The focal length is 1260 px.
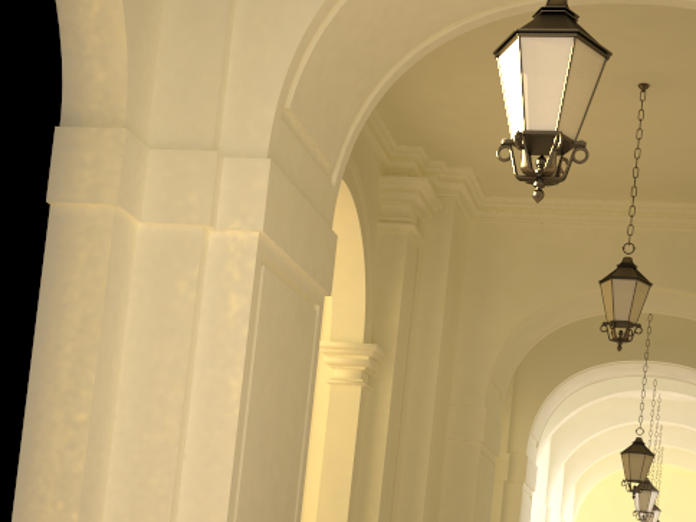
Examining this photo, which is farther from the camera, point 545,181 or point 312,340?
point 312,340

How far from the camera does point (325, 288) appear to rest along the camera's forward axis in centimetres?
863

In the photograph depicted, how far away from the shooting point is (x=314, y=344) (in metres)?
8.56

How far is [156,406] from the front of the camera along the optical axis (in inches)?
283

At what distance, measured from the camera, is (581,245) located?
15700 mm

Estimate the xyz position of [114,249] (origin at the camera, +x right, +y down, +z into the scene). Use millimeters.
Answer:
(-1298, -49, 7244)

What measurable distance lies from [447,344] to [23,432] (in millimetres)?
8701

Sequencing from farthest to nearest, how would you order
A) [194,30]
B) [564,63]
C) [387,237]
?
[387,237] → [194,30] → [564,63]

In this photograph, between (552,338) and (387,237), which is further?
(552,338)

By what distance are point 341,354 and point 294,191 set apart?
19.7 feet

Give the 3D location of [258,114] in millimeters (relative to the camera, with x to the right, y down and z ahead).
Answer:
(-513, -821, 7638)

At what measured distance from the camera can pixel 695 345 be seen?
1943cm

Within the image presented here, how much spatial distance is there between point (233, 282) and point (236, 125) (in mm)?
927

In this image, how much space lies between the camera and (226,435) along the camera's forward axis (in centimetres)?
715

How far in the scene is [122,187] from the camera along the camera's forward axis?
23.8 feet

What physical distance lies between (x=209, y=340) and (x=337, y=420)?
648 cm

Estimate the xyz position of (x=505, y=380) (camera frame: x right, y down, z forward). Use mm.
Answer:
(2068, 1548, 16550)

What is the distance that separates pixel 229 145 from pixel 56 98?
980 millimetres

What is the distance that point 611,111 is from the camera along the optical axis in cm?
1299

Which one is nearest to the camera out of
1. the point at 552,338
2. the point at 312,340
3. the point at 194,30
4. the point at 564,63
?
the point at 564,63

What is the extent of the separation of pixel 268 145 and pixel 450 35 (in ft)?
6.56

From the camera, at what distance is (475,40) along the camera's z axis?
11876mm

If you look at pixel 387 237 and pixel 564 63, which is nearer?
pixel 564 63
